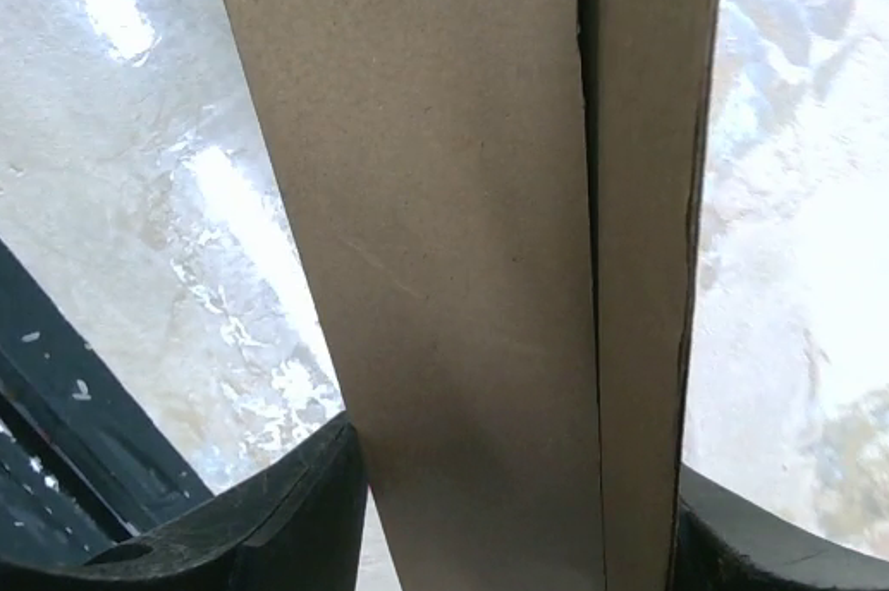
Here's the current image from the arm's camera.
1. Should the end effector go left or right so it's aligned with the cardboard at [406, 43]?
Left.
